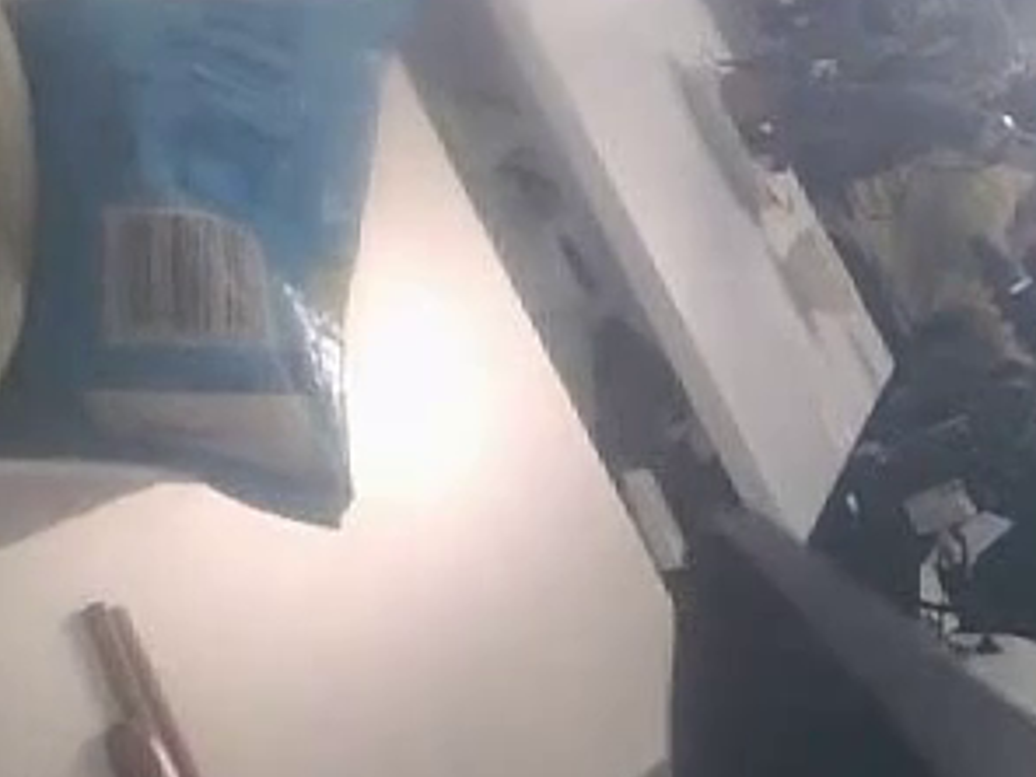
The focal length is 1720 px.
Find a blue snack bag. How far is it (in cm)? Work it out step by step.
Location: (201, 117)
Edge pixels: (39, 216), (355, 254)
Size in the image = √((355 - 39)² + (254 - 216)²) = 318 px
Actual size ≈ 6.9 cm
Distance = focal length × actual size / size in the image = 1720 × 6.9 / 318 = 37.3 cm
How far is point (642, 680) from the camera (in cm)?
85.6
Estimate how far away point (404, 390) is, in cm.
77.4
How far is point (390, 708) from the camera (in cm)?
59.9
